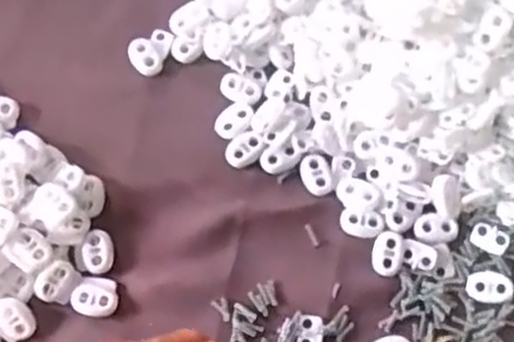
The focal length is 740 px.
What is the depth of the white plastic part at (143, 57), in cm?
40.8
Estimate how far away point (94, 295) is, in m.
0.37
